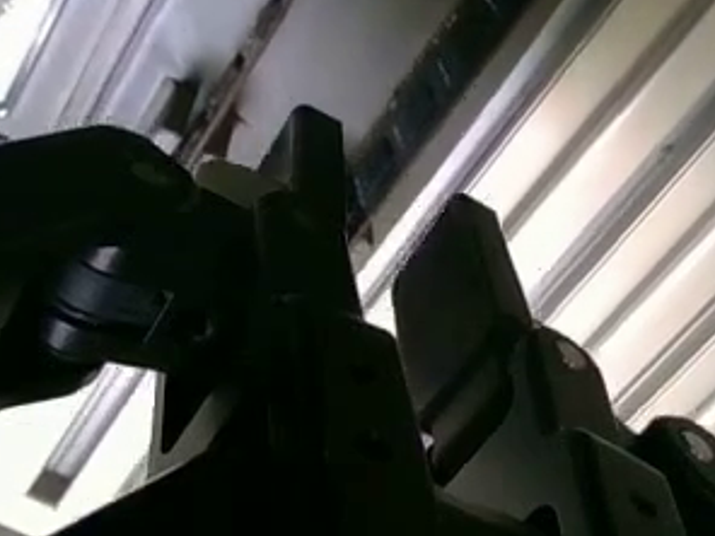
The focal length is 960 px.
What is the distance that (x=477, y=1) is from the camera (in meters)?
0.189

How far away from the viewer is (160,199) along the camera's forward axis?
4.08 inches

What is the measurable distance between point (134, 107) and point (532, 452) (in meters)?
0.131

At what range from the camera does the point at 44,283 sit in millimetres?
96

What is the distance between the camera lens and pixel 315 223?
0.113 m

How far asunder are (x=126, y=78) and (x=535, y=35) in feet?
0.285

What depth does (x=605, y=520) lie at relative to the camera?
86mm

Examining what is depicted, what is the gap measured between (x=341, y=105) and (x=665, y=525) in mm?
133

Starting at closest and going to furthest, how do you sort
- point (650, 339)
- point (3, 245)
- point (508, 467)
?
point (3, 245), point (508, 467), point (650, 339)

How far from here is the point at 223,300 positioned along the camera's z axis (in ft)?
0.355

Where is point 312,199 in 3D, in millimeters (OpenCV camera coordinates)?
(-6, -9, 123)

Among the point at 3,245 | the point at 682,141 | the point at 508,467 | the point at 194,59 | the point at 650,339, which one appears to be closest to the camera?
the point at 3,245

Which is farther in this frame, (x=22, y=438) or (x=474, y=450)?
(x=22, y=438)

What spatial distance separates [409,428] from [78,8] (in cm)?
13.3

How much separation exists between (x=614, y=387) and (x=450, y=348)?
143 millimetres

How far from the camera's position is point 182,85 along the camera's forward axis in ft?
0.657

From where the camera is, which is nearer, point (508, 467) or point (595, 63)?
point (508, 467)

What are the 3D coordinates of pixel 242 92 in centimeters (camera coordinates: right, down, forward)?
(-2.4, -3.7, 20.1)

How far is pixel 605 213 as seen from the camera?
9.09 inches

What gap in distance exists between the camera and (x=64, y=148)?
103 mm

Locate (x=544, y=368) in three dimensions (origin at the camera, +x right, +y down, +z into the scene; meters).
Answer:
(0.021, 0.011, 0.110)

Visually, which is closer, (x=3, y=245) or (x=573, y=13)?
(x=3, y=245)

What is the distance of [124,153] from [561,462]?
0.058m
